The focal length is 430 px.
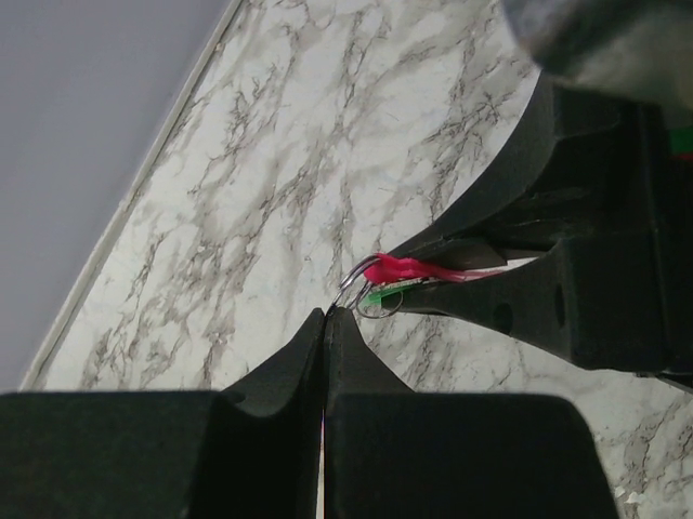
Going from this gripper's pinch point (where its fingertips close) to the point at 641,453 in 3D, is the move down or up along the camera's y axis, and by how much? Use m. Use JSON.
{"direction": "down", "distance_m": 0.121}

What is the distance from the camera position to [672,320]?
6.1 centimetres

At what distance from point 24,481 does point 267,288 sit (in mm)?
444

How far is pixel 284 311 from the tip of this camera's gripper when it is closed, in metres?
0.313

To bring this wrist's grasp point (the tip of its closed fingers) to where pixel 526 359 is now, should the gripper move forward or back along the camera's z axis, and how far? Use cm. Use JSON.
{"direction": "forward", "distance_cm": 20.4}

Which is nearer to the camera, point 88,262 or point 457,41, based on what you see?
point 457,41

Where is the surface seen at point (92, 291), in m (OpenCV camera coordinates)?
(-0.357, 0.036, 0.583)

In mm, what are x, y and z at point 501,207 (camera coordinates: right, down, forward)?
(38, -15, 107)

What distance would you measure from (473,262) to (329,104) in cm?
39.6

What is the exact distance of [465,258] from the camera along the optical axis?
5.58 inches

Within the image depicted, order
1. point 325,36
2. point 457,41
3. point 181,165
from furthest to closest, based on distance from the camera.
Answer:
point 181,165, point 325,36, point 457,41

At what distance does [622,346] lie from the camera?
64 millimetres

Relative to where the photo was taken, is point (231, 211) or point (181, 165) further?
point (181, 165)

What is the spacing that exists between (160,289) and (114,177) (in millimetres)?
189

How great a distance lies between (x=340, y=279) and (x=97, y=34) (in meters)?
0.413

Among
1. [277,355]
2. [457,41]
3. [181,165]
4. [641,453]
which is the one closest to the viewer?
[277,355]

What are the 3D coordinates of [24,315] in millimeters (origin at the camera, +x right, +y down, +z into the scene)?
(-445, 68, 573)

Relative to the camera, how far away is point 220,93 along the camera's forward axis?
1.849ft

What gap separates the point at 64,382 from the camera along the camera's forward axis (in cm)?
56.7

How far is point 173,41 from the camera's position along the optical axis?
57.2 centimetres

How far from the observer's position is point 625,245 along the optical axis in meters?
0.066

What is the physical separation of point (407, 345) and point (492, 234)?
284 millimetres

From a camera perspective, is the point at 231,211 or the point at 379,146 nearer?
the point at 379,146

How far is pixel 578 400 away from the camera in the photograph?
0.332 m

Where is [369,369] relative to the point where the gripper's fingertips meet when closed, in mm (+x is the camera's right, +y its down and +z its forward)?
(11, 4, -60)

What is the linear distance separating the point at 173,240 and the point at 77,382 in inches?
9.15

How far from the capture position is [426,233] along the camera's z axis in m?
0.144
